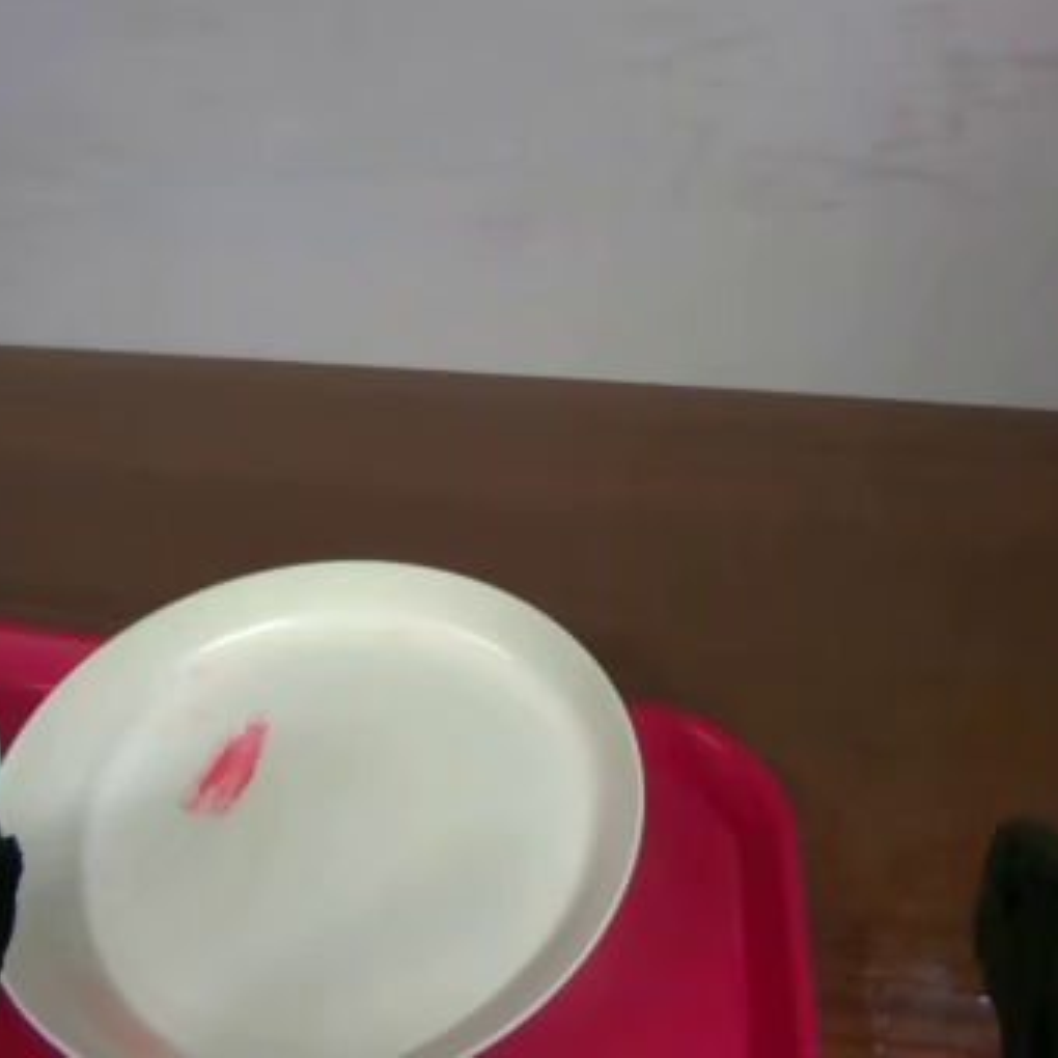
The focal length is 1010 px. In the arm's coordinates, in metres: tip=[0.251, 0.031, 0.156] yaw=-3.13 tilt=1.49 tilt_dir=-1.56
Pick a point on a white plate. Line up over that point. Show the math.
White plate: at (322, 779)
Spot straight below the gripper: below the image
Offset right in the image ≈ -0.051 m
Offset up in the image ≈ 0.164 m
Image right, in the arm's axes = (cos(yaw), sin(yaw)) = (cos(-3.13), sin(-3.13)) = (-1.000, -0.012)
Image up, in the arm's axes = (-sin(yaw), cos(yaw)) = (0.012, -1.000)
Move = offset right * image right + offset up * image up = -0.051 * (-1.000, -0.012) + 0.164 * (0.012, -1.000) = (0.053, -0.163) m
New position = tip + move = (0.251, 0.031) + (0.053, -0.163) = (0.304, -0.132) m
Length of the move = sqrt(0.053^2 + (-0.163)^2) = 0.171 m
Lined up to begin with (within 0.02 m)? 0.171 >= 0.02, so no
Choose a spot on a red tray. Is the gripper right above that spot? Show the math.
Red tray: at (695, 991)
Spot straight below the gripper: below the image
Offset right in the image ≈ 0.056 m
Offset up in the image ≈ 0.106 m
Image right, in the arm's axes = (cos(yaw), sin(yaw)) = (cos(-3.13), sin(-3.13)) = (-1.000, -0.012)
Image up, in the arm's axes = (-sin(yaw), cos(yaw)) = (0.012, -1.000)
Move = offset right * image right + offset up * image up = 0.056 * (-1.000, -0.012) + 0.106 * (0.012, -1.000) = (-0.055, -0.107) m
New position = tip + move = (0.251, 0.031) + (-0.055, -0.107) = (0.196, -0.076) m
Length of the move = sqrt((-0.055)^2 + (-0.107)^2) = 0.120 m
Lined up (within 0.02 m)? 0.120 >= 0.02, so no
